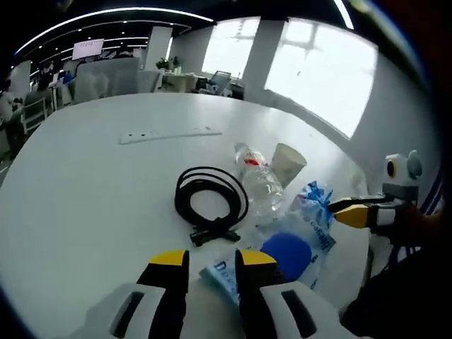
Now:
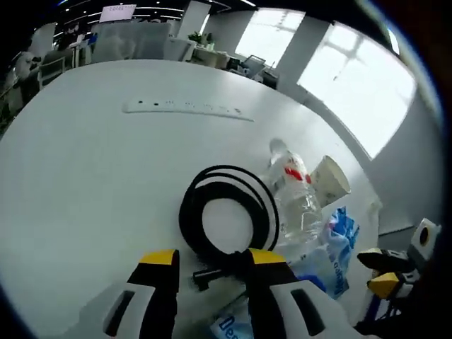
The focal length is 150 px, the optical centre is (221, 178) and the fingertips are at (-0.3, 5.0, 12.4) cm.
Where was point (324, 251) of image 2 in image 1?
[297, 215]
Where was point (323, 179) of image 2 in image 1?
[277, 160]
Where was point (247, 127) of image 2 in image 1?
[220, 140]
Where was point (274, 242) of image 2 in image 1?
[246, 211]
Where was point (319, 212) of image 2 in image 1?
[279, 183]
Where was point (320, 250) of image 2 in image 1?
[292, 214]
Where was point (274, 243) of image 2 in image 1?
[245, 212]
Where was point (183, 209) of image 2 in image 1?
[177, 199]
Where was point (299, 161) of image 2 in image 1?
[256, 153]
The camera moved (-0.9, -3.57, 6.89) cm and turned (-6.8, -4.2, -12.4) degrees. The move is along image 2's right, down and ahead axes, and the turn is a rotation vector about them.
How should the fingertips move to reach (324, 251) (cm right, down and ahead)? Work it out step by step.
In image 1: (297, 215)
Lens distortion: too large to triangulate
Estimated depth ≈ 15.6 cm
Right of the camera ≈ 14.5 cm
Down from the camera ≈ 10.3 cm
From the fingertips = (right, down, depth) - fingertips = (14.5, 10.3, 15.6) - (-0.3, 5.0, 12.4) = (14.8, 5.3, 3.2) cm
Between the fingers? no
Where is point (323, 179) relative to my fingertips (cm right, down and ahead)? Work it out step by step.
In image 1: (277, 160)
Lens distortion: too large to triangulate
Estimated depth ≈ 17.9 cm
Right of the camera ≈ 14.7 cm
Down from the camera ≈ 0.1 cm
From the fingertips = (right, down, depth) - fingertips = (14.7, 0.1, 17.9) - (-0.3, 5.0, 12.4) = (15.0, -4.9, 5.5) cm
Between the fingers? no
